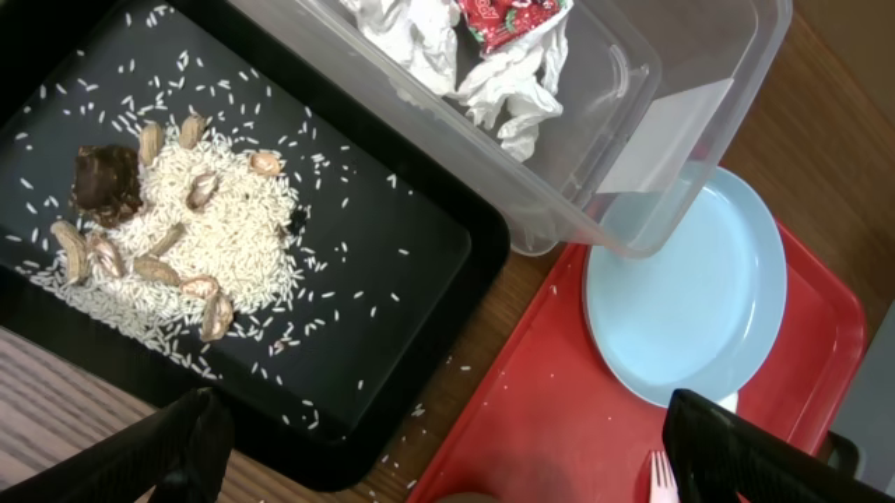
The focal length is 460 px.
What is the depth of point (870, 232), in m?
0.421
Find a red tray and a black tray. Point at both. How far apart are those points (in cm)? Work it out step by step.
Red tray: pixel (554, 435), depth ~ 32.6 cm
Black tray: pixel (424, 215), depth ~ 29.7 cm
Difference across the image ~ 18.1 cm
Depth difference = 32.6 - 29.7 = 2.9 cm
Total distance = sqrt(difference across the image**2 + depth difference**2) = sqrt(18.1**2 + 2.9**2) = 18.3 cm
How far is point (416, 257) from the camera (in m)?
0.296
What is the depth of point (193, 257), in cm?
25.6
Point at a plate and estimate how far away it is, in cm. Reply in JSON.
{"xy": [685, 305], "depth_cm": 35.5}
